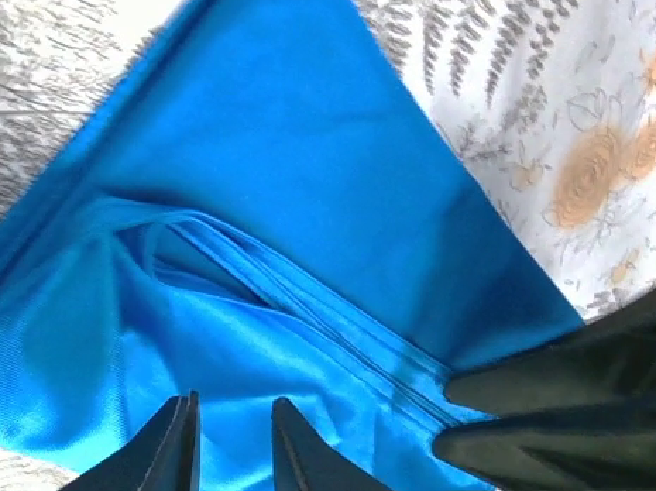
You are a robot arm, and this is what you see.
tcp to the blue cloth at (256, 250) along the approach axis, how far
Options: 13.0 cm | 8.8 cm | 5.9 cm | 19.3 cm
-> 5.9 cm
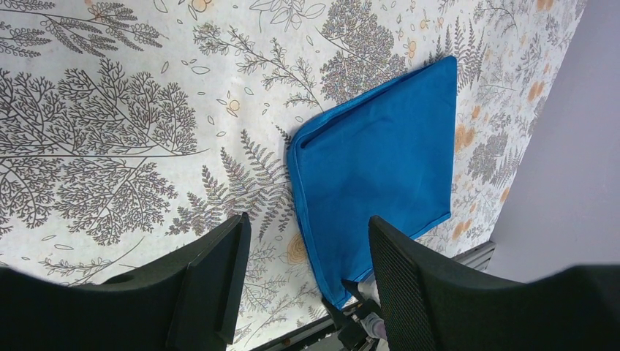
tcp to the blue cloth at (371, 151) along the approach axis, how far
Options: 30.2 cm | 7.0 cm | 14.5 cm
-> 14.5 cm
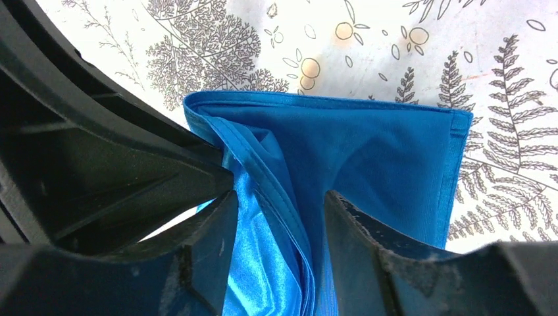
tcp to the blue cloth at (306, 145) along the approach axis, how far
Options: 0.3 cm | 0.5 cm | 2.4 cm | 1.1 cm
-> 2.4 cm
